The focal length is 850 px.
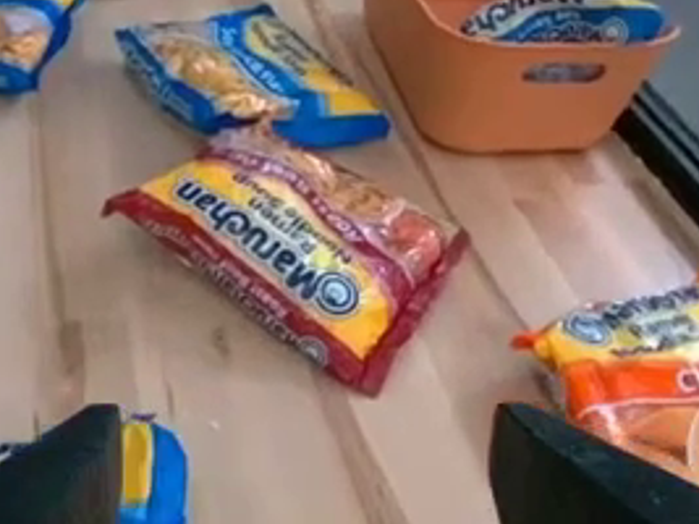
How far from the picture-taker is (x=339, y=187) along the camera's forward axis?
43.4cm

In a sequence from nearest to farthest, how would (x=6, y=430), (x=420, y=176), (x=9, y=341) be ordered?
(x=6, y=430), (x=9, y=341), (x=420, y=176)

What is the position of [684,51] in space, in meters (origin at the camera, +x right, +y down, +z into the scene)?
(0.936, -0.592, 2.590)

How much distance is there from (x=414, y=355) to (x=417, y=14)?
0.20 m

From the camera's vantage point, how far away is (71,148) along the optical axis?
18.35 inches

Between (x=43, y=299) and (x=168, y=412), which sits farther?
(x=43, y=299)

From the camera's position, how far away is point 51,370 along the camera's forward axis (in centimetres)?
35.0

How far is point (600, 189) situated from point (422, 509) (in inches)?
9.87

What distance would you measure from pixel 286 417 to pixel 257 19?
0.996ft

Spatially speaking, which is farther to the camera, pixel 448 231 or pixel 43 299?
pixel 448 231

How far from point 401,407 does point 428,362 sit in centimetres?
3.0

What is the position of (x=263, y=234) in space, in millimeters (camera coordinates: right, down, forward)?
(-39, -12, 380)

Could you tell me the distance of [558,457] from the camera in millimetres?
91

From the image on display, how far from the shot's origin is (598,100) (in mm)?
497

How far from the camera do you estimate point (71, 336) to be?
1.203 feet

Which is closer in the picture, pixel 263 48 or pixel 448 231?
pixel 448 231

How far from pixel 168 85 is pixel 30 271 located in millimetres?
145

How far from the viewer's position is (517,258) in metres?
0.45

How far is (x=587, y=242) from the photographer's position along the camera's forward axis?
472 millimetres

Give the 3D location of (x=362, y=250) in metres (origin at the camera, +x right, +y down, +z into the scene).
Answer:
(0.005, -0.005, 0.399)

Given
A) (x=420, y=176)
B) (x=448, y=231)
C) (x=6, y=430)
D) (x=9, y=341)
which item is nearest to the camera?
(x=6, y=430)

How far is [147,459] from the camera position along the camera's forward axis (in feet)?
0.94

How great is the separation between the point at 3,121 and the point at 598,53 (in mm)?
326
